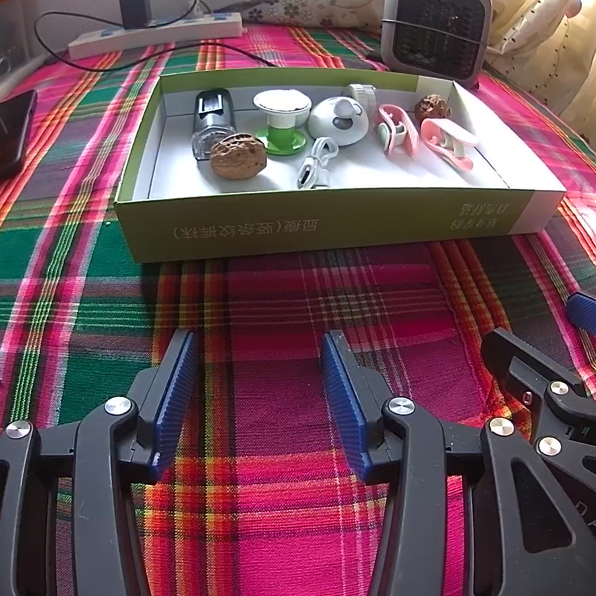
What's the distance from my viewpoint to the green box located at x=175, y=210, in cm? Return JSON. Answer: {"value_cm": 12.8}
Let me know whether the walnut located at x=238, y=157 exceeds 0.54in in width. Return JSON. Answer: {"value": true}
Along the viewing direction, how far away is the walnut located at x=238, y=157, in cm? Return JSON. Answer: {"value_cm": 16.8}
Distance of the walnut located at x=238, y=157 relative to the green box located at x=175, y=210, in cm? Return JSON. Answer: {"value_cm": 5.5}
